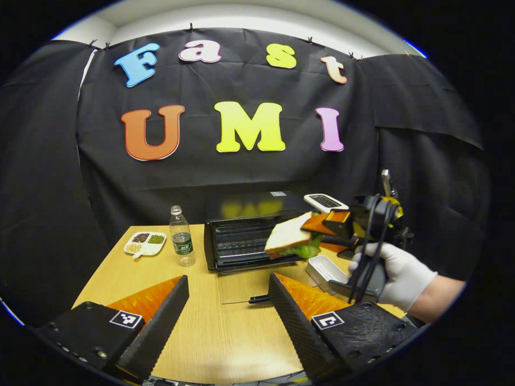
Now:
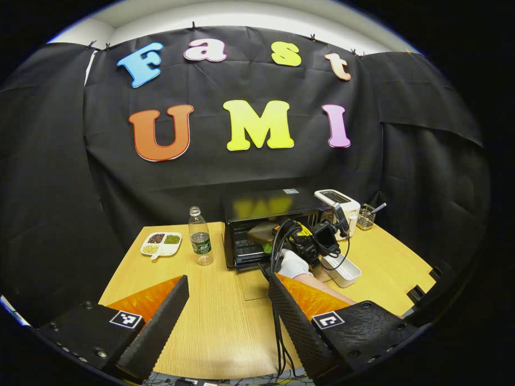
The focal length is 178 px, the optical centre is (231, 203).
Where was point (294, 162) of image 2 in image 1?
[284, 165]
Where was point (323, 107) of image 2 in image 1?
[317, 110]
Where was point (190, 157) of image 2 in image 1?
[179, 157]
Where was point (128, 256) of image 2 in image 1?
[111, 254]
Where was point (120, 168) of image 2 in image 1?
[110, 166]
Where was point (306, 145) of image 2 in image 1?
[297, 149]
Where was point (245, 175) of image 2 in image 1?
[233, 177]
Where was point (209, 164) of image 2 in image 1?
[198, 165]
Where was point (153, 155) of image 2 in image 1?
[143, 155]
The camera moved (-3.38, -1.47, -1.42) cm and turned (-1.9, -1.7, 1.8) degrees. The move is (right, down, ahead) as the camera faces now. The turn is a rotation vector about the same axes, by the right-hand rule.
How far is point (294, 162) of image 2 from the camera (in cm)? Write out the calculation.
Match in image 1: (284, 165)
Lens distortion: too large to triangulate
Estimated depth ~ 82.5 cm
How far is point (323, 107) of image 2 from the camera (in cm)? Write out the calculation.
Match in image 1: (317, 110)
Lens distortion: too large to triangulate
Estimated depth ~ 74.1 cm
